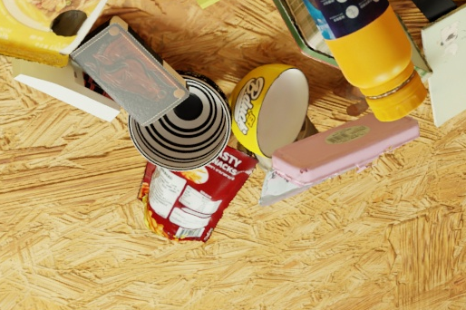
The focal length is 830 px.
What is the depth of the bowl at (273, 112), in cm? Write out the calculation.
Edges: (265, 64), (265, 161)
True span ≈ 12.2 cm
Apparent span = 161 - 64 = 97 px
Depth = focal length · true span / apparent span = 830 · 12.2 / 97 = 104.4 cm
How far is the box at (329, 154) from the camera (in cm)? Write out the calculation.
Edges: (263, 182), (418, 123)
True span ≈ 21.3 cm
Apparent span = √((418 - 263)² + (182 - 123)²) = 166 px
Depth = focal length · true span / apparent span = 830 · 21.3 / 166 = 106.5 cm
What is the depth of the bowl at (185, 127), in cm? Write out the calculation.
Edges: (143, 156), (224, 94)
True span ≈ 12.2 cm
Apparent span = √((224 - 143)² + (156 - 94)²) = 102 px
Depth = focal length · true span / apparent span = 830 · 12.2 / 102 = 99.3 cm
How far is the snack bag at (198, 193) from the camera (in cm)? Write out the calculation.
Edges: (145, 167), (256, 167)
True span ≈ 14.7 cm
Apparent span = 256 - 145 = 111 px
Depth = focal length · true span / apparent span = 830 · 14.7 / 111 = 109.9 cm
